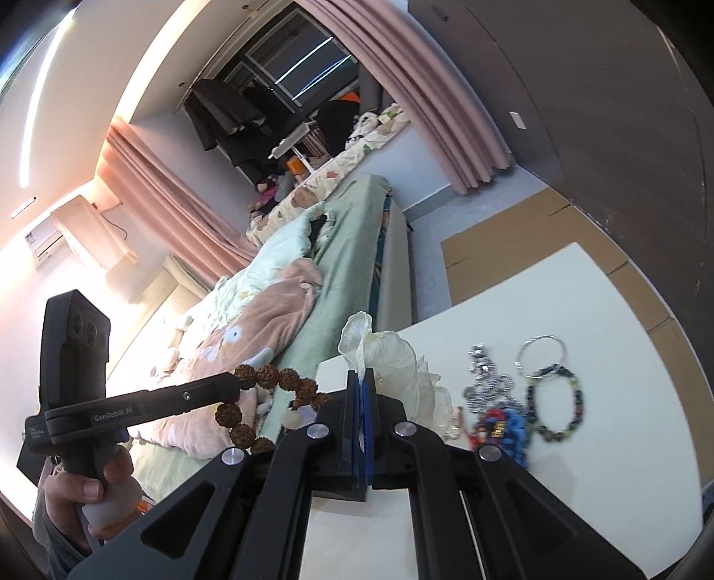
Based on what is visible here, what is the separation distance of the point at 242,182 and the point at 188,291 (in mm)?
1218

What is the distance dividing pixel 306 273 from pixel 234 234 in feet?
5.286

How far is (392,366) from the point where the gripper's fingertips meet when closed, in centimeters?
1.8

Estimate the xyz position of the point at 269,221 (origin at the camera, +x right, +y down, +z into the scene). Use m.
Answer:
(-0.673, -0.644, 1.968)

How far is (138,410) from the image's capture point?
10.5 cm

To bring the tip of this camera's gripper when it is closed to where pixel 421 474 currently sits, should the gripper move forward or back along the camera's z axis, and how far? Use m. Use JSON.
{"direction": "back", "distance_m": 0.070}

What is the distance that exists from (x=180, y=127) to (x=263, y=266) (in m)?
2.324

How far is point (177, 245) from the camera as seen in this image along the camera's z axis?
2.075 m

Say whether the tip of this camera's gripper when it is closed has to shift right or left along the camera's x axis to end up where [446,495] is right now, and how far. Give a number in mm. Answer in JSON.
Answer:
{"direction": "right", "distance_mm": 20}

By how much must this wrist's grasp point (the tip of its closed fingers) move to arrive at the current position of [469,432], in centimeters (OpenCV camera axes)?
(10.4, 8.2, 9.2)

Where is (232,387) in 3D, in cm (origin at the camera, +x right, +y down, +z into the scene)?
(-8.6, 5.7, 17.1)

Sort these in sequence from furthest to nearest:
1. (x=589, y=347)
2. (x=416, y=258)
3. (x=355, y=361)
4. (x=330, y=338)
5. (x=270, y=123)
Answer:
(x=270, y=123), (x=416, y=258), (x=330, y=338), (x=589, y=347), (x=355, y=361)

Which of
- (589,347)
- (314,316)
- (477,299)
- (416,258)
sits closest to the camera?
(589,347)

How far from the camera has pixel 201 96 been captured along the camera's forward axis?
147.7cm

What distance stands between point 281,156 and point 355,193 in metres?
0.939

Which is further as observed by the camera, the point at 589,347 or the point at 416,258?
the point at 416,258

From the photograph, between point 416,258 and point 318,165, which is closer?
point 416,258

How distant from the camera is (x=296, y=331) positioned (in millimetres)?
643

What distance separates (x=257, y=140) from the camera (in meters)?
2.063

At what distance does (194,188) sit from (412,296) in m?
1.991

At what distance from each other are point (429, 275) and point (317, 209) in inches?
23.61

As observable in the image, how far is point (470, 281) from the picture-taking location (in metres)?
1.044

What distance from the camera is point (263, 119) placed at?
6.443 feet

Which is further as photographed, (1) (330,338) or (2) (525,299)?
(1) (330,338)

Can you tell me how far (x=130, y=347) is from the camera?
1.606 m

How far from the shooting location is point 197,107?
60.96 inches

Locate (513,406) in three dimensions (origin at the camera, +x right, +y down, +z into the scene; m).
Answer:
(0.142, 0.091, 0.207)
